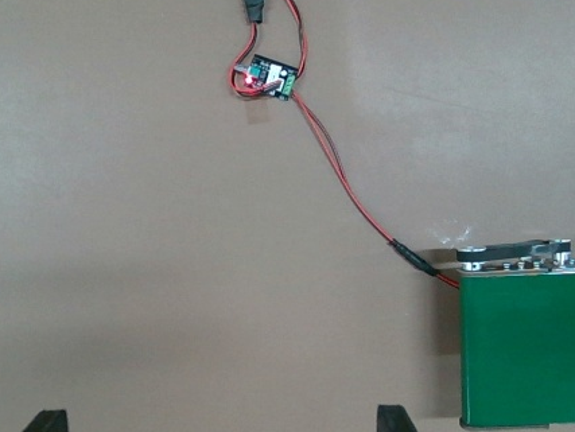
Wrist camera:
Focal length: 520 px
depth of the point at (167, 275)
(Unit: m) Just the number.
0.565
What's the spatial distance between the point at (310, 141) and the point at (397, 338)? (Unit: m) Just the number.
0.235
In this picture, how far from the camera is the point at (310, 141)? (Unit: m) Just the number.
0.559
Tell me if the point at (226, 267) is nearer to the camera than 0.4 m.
no
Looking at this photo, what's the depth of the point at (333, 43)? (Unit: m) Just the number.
0.552
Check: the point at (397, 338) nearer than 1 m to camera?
yes
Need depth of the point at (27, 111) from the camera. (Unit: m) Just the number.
0.547
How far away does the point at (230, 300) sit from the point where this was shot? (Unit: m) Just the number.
0.569
